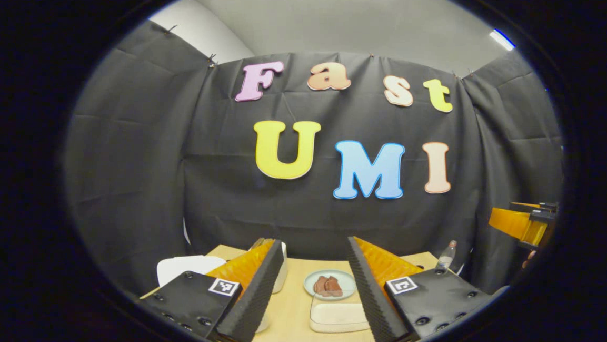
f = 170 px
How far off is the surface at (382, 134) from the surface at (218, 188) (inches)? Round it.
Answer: Approximately 37in.
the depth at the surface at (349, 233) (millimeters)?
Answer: Approximately 770mm.
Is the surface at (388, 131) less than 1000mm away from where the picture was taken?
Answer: Yes.
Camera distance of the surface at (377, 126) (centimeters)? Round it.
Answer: Approximately 75cm.
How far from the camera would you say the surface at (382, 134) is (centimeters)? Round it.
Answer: Approximately 74cm.
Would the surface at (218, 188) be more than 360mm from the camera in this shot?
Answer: Yes.
